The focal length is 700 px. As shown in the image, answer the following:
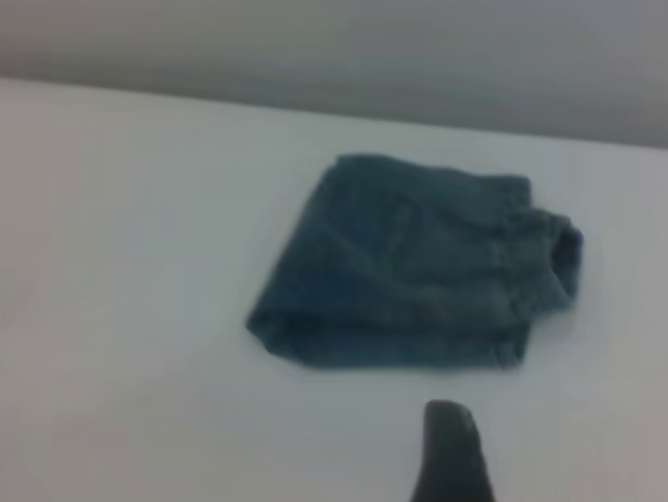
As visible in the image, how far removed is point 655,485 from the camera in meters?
0.50

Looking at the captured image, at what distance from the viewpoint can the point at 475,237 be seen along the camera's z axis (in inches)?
26.53

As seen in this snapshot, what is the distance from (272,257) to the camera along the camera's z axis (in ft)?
2.27

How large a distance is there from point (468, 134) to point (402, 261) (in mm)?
249

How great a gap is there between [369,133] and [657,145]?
341 mm

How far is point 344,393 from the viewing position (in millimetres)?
567

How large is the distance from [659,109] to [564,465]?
474 mm

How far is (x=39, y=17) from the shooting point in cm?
95.5

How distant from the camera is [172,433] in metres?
0.56

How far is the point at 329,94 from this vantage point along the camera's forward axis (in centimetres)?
91.4

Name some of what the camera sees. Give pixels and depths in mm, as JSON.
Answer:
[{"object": "pants", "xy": [418, 266], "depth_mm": 643}]

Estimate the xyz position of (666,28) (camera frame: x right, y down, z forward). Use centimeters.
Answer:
(35.5, -23.8, 75.8)

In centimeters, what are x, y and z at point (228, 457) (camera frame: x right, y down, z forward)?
(-8.1, 15.8, 54.0)

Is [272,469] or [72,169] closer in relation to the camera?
[272,469]

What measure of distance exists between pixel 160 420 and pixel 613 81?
2.004 feet

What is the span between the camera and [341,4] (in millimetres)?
829
